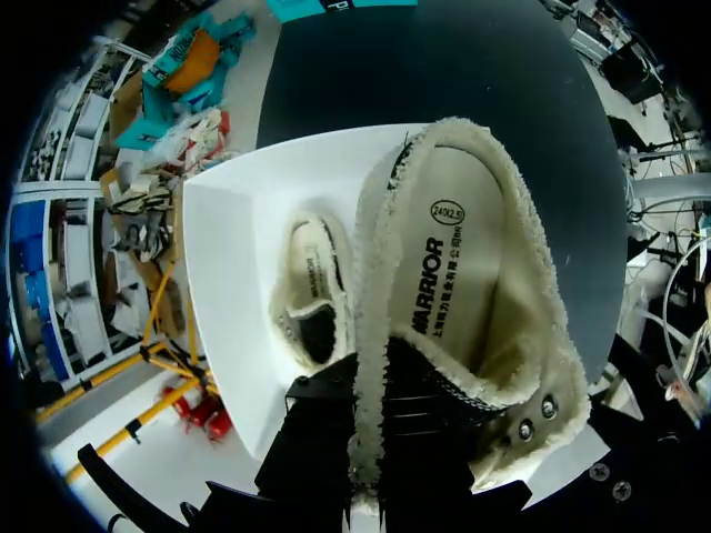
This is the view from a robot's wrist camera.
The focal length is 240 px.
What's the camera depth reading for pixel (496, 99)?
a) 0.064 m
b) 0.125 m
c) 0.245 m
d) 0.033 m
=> c) 0.245 m
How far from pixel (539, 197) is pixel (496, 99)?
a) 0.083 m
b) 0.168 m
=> b) 0.168 m
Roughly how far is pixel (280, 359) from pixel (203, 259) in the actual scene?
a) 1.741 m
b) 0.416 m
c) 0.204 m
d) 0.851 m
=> c) 0.204 m
